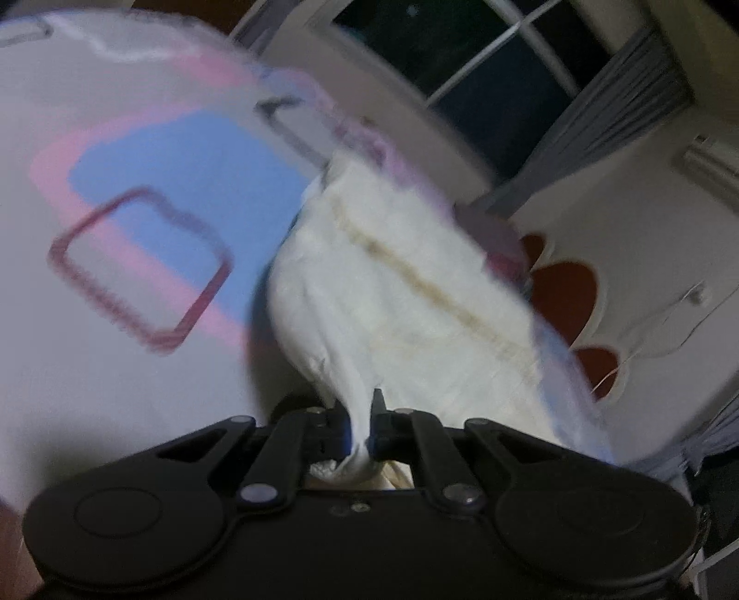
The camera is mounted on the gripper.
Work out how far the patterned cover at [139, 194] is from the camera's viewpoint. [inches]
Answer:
7.6 inches
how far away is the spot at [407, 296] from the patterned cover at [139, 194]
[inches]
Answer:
10.5 inches
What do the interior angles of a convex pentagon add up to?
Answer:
540 degrees
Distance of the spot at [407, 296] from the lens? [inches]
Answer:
14.0 inches
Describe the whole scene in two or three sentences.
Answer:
A black two-fingered gripper is holding part of a pale, soft fabric item over a bed in a bedroom. The bedding has a pattern of pink, blue and dark red shapes on a light background. Behind it are a window with grey curtains, a scalloped headboard and a pale wall, all tilted by the camera's angle.
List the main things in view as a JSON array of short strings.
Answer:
["black gripper", "cream-white fabric item", "bed with patterned cover", "window", "grey curtains", "scalloped headboard", "white wall unit", "cable"]
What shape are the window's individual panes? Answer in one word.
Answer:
Rectangular
